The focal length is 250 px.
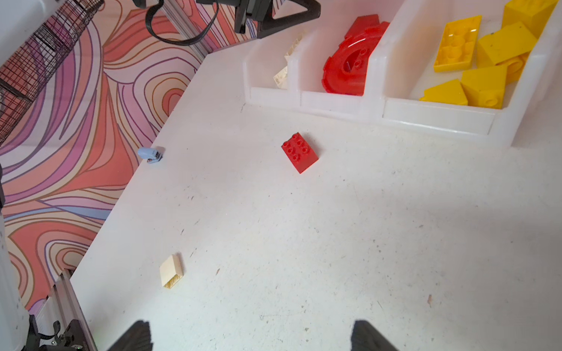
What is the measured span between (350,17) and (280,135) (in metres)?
0.193

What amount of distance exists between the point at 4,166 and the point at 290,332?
69.0 cm

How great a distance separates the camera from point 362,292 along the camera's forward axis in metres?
0.253

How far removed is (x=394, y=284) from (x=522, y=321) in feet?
0.267

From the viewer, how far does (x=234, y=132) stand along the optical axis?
0.505 metres

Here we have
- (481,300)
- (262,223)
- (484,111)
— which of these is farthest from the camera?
(262,223)

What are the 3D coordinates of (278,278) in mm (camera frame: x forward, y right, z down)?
(301, -5, 117)

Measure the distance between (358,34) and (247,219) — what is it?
0.288 m

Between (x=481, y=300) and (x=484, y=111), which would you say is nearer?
(x=481, y=300)

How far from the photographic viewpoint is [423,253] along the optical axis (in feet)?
0.814

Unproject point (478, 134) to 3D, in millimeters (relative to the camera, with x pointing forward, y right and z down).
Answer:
(248, 170, -32)

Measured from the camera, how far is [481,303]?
21.3 cm

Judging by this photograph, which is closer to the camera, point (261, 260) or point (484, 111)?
point (484, 111)

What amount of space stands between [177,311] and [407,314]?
29.8 centimetres

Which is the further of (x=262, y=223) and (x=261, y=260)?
(x=262, y=223)

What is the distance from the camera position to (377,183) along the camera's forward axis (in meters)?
0.304

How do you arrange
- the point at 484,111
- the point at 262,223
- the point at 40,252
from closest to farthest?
the point at 484,111 → the point at 262,223 → the point at 40,252

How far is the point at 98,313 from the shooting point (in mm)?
433

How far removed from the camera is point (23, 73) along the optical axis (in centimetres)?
46.6

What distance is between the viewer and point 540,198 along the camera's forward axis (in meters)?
0.232

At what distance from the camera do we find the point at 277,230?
0.336 metres

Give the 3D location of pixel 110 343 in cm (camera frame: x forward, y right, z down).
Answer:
(37.9, -29.0, 26.7)

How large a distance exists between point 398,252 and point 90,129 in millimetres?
732
